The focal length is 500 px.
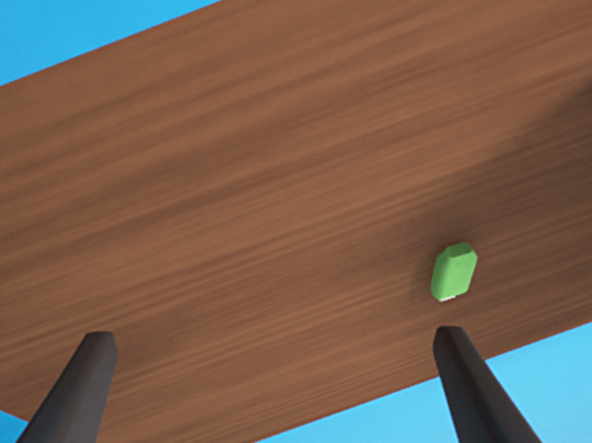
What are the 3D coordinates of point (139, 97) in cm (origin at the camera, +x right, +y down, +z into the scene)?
(-3.4, -2.7, 11.0)

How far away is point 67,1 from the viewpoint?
3.61 inches

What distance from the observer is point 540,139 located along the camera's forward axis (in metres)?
0.162

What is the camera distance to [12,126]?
0.348 feet

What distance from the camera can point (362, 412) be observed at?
0.323 m

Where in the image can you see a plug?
(453,271)

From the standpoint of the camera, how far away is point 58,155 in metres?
0.115

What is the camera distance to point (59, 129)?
0.110 meters

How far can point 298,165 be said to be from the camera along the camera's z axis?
0.140 m

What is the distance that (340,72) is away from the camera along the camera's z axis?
121 millimetres
